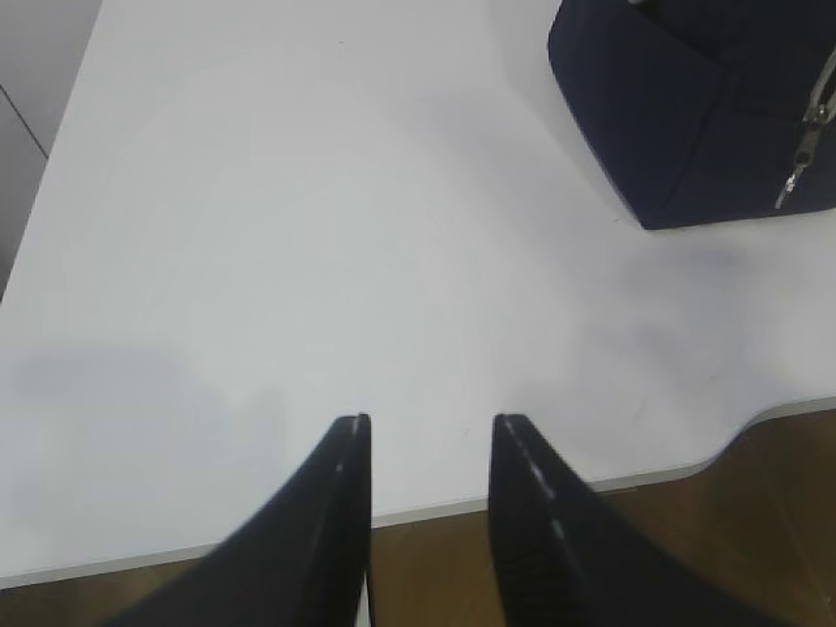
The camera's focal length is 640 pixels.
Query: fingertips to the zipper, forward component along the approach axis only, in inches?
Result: 10.7 inches
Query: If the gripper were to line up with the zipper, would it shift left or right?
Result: right
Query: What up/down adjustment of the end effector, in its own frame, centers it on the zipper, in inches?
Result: up by 1.5 inches
